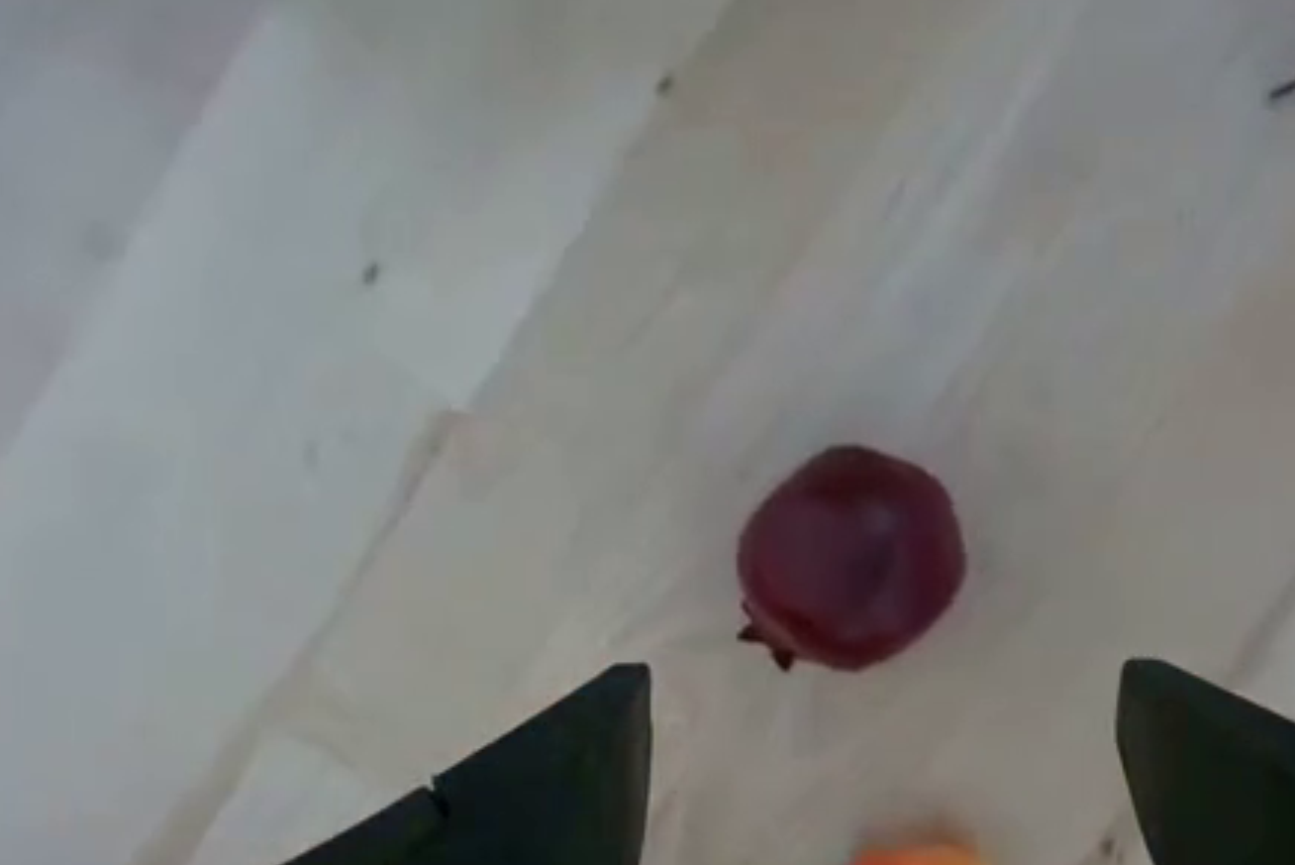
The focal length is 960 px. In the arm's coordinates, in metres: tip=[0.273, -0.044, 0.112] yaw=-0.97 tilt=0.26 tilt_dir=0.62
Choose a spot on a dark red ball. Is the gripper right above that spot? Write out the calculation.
Dark red ball: at (847, 554)
Spot straight below the gripper: (845, 581)
Error right in the image ≈ 0.000 m
Error up in the image ≈ 0.006 m
Image right, in the arm's axes = (cos(yaw), sin(yaw)) = (cos(-0.97), sin(-0.97)) = (0.565, -0.825)
Image up, in the arm's axes = (-sin(yaw), cos(yaw)) = (0.825, 0.565)
Move = error right × image right + error up × image up = 0.000 × (0.565, -0.825) + 0.006 × (0.825, 0.565) = (0.005, 0.003) m
New position = tip + move = (0.273, -0.044) + (0.005, 0.003) = (0.278, -0.041) m
Distance to move = √(0.005² + 0.003²) = 0.006 m
Lined up (within 0.02 m)? 0.006 < 0.02, so yes
